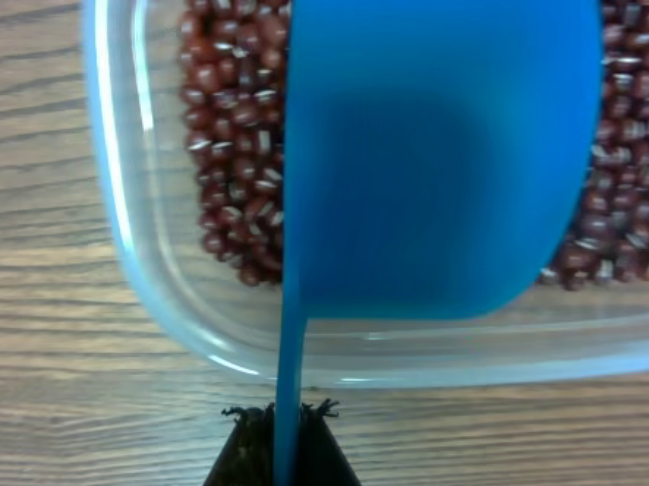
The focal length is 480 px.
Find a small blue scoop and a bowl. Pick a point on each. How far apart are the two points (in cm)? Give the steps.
Small blue scoop: pixel (443, 104), depth ≈ 14.9 cm
Bowl: pixel (623, 328), depth ≈ 18.3 cm
Difference in the image plane ≈ 11.1 cm
Depth difference = 18.3 − 14.9 = 3.4 cm
Total distance = √(difference in the image plane² + depth difference²) = √(11.1² + 3.4²) = 11.6 cm
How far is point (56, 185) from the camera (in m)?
0.171
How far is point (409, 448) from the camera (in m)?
0.197
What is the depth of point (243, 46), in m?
0.148
